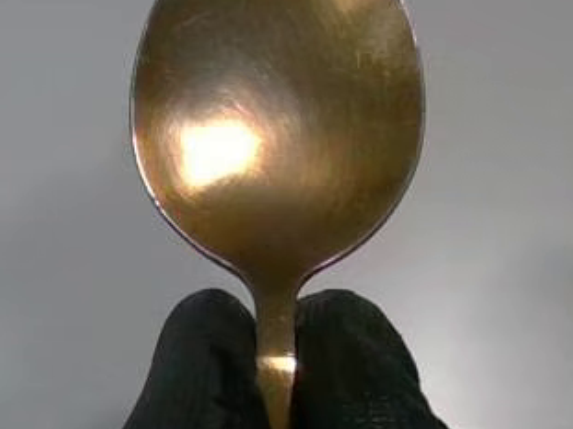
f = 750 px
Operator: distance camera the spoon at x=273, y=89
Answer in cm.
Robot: Approximately 10.8 centimetres.
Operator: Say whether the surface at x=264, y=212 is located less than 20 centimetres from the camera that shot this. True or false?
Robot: true
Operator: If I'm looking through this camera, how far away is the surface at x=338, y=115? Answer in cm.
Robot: It's about 10.8 centimetres away.
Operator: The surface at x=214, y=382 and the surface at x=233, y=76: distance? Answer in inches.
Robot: About 1.9 inches.
